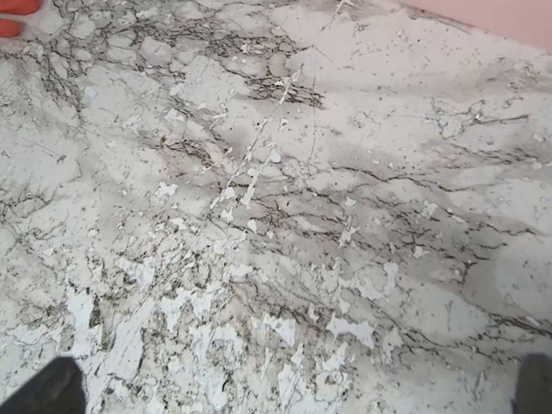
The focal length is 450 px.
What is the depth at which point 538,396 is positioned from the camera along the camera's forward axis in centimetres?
9.5

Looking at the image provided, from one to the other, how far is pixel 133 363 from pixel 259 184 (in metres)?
0.13

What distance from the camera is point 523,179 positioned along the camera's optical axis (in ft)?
0.88

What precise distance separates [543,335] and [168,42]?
0.34m

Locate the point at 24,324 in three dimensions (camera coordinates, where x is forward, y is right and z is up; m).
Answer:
(0.314, -0.165, -0.069)

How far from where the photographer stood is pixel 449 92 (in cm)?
30.0

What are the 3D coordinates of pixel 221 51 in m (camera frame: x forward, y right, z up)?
(0.363, -0.046, 0.124)

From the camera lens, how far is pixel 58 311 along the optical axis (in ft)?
1.02

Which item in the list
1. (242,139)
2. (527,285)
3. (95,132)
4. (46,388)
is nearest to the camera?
(46,388)

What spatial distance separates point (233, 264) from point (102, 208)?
0.11 metres

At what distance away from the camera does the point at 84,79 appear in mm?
387

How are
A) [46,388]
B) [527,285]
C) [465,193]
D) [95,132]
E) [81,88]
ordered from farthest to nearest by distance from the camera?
[81,88] → [95,132] → [465,193] → [527,285] → [46,388]

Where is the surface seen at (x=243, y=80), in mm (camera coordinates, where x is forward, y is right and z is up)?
(346, -25, 95)

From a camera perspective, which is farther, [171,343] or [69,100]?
[69,100]

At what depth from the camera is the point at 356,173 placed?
295 millimetres

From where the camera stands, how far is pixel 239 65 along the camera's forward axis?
1.155 ft

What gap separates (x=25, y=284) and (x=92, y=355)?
7.5 centimetres

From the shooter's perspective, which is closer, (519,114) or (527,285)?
(527,285)

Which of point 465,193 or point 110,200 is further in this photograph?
point 110,200

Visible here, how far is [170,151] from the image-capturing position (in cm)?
33.7

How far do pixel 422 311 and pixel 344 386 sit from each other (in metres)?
0.06

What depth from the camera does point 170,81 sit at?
0.36 metres

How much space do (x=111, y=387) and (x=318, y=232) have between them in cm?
14.9
